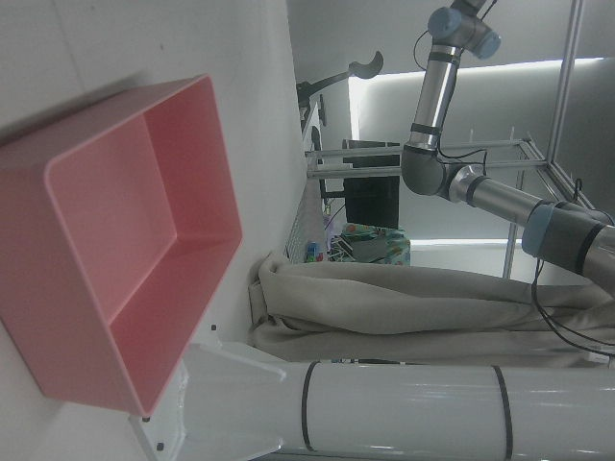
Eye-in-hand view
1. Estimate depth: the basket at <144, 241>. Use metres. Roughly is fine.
0.57 metres.
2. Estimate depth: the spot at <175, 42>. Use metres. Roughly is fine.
0.68 metres.
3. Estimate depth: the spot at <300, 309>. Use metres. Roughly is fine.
0.97 metres.
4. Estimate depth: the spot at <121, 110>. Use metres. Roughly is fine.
0.40 metres.
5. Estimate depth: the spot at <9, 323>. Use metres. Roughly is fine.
0.36 metres.
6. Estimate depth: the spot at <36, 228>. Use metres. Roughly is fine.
0.30 metres.
